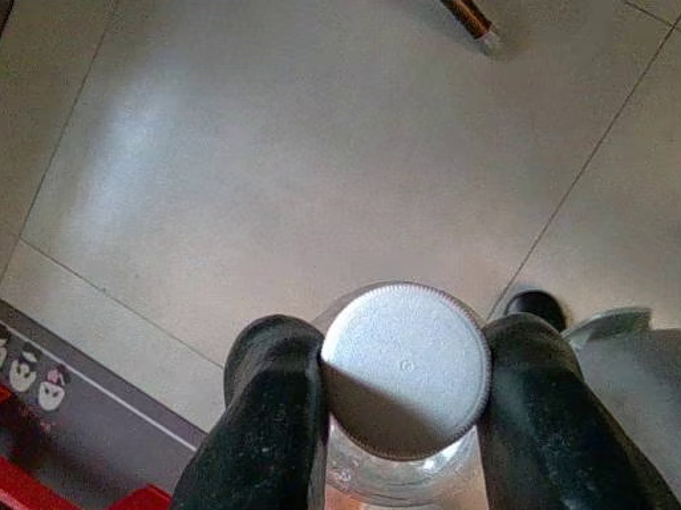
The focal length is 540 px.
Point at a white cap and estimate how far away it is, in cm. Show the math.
Location: (406, 361)
Edge pixels: (405, 284), (405, 458)
Apparent size = 458 - 284 = 174 px
Real size: about 2.8 cm
Distance = focal length * real size / apparent size = 540 * 2.8 / 174 = 8.7 cm
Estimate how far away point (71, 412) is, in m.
0.768
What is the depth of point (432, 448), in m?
0.084
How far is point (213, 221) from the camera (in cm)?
69.2
